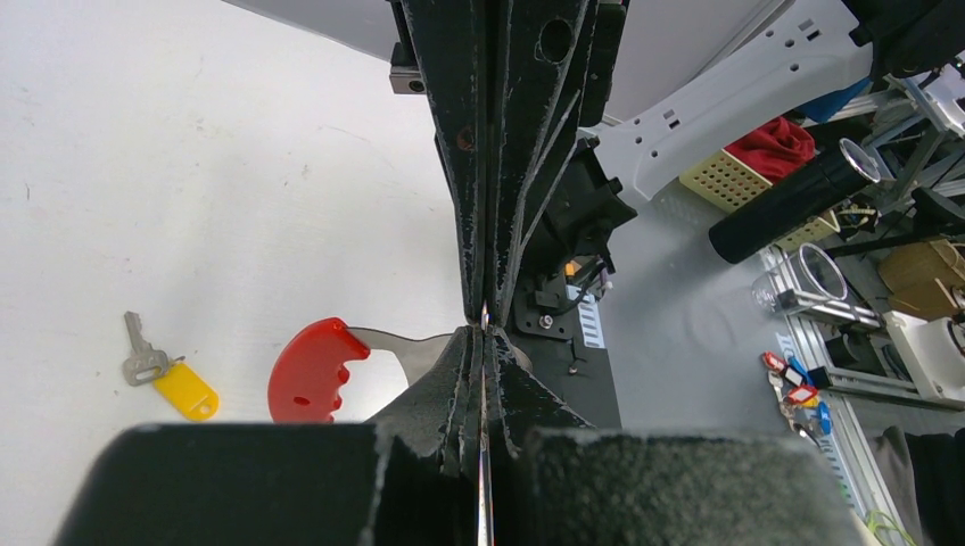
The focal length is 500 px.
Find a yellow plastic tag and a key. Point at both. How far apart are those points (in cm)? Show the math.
Yellow plastic tag: at (182, 387), depth ≈ 33.0 cm
Key: at (146, 366), depth ≈ 32.6 cm
Difference in the image plane ≈ 2.7 cm
Depth difference = 33.0 − 32.6 = 0.4 cm
Straight-line distance = √(difference in the image plane² + depth difference²) = √(2.7² + 0.4²) = 2.7 cm
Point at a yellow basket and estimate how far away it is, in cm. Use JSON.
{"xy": [722, 179], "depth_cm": 76.4}
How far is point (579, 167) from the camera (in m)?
0.445
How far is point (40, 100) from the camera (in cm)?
38.2
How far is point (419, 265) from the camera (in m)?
0.472
